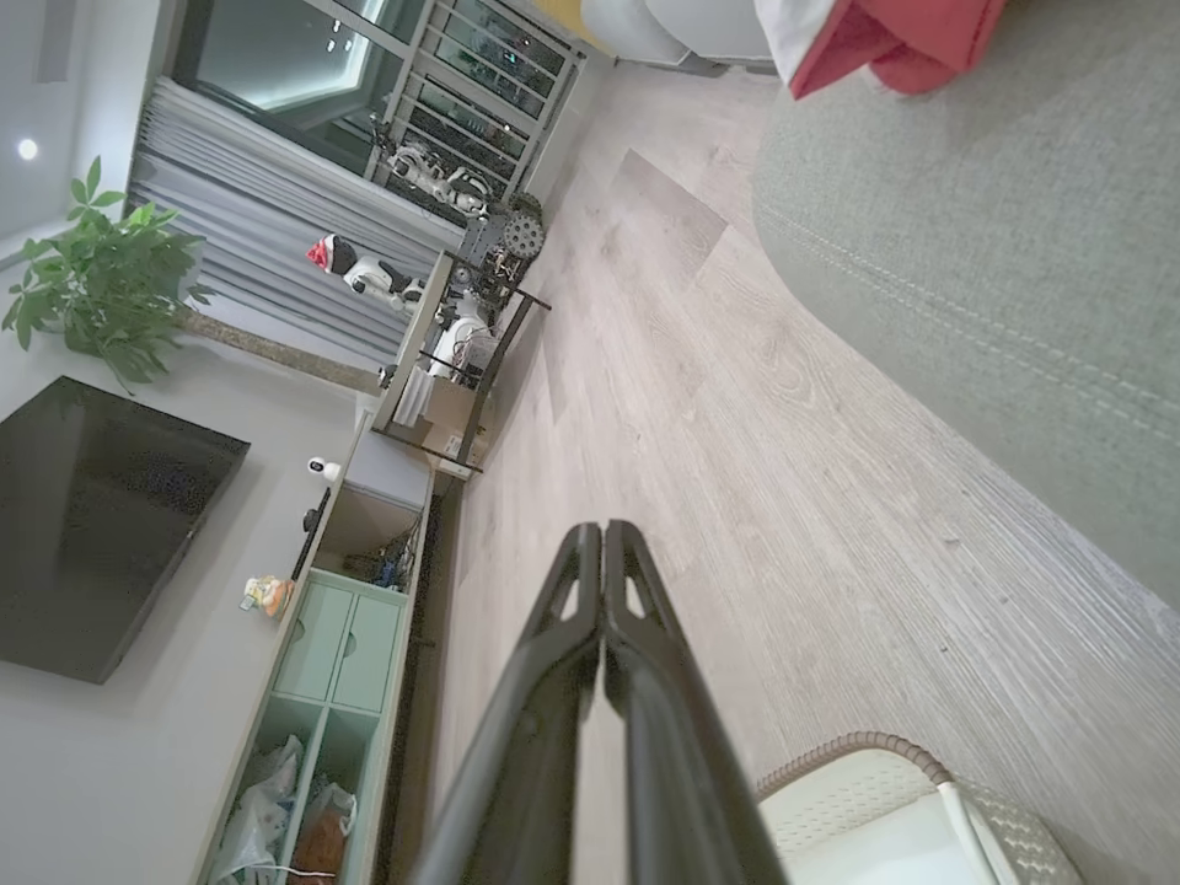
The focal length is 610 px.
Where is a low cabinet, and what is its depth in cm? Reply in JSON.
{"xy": [341, 638], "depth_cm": 181.1}
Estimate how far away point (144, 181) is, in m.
3.28
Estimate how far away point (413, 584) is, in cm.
203.7
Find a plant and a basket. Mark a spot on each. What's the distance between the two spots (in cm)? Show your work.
Plant: at (110, 283), depth ~ 269.3 cm
Basket: at (858, 776), depth ~ 41.3 cm
Offset in the image plane ~ 253.8 cm
Depth offset = 269.3 - 41.3 = 228.0 cm
Straight-line distance = sqrt(offset in the image plane**2 + depth offset**2) = sqrt(253.8**2 + 228.0**2) = 341.2 cm
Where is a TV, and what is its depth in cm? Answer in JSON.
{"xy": [36, 527], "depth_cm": 185.1}
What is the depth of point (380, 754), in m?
1.56
